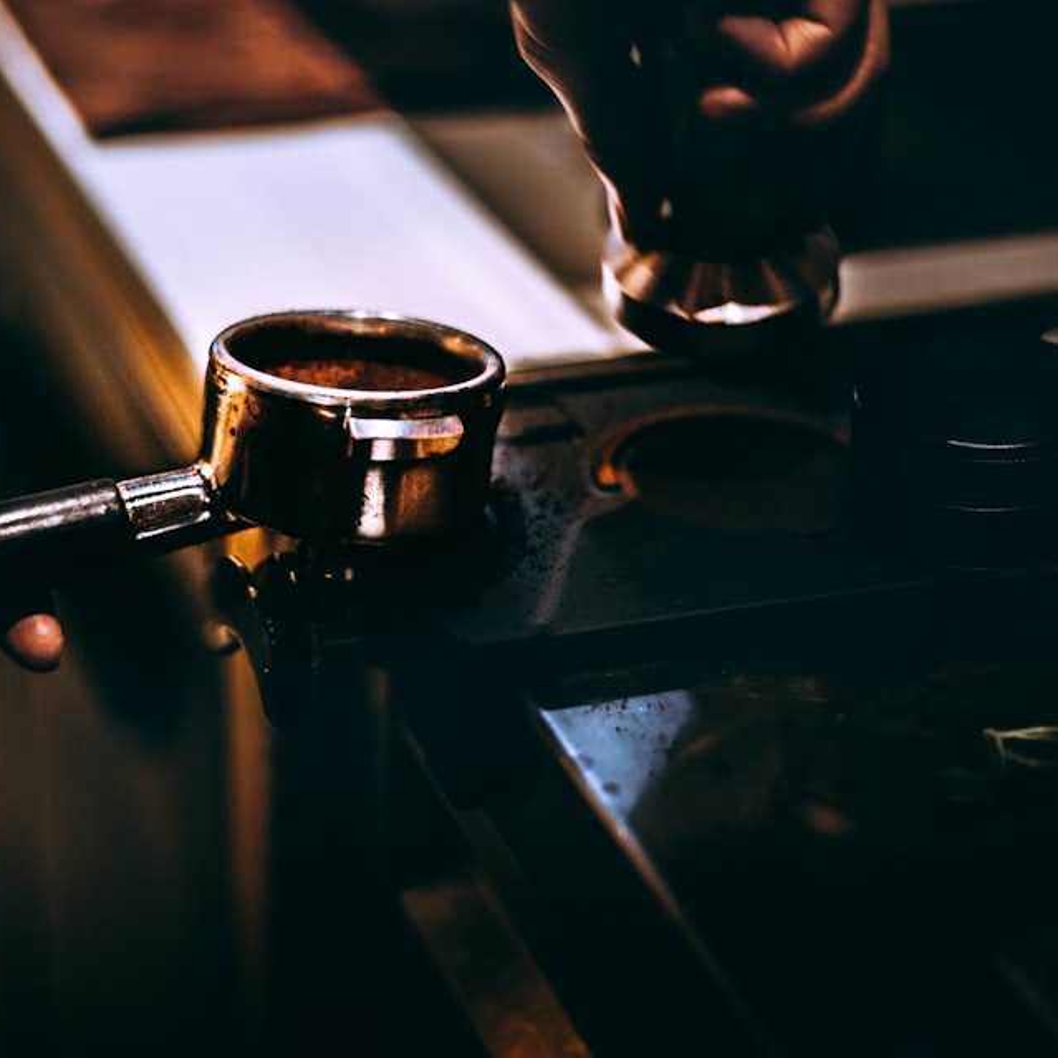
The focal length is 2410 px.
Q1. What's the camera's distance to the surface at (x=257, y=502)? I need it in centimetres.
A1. 56.8cm

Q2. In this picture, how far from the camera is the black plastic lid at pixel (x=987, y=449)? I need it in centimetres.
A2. 56.2cm

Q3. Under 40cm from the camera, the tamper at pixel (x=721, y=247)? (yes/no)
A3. no

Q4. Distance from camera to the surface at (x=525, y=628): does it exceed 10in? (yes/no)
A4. yes

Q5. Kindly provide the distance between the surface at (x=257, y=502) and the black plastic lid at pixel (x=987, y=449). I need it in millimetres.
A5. 171mm

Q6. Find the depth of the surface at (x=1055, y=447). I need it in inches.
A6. 22.1in

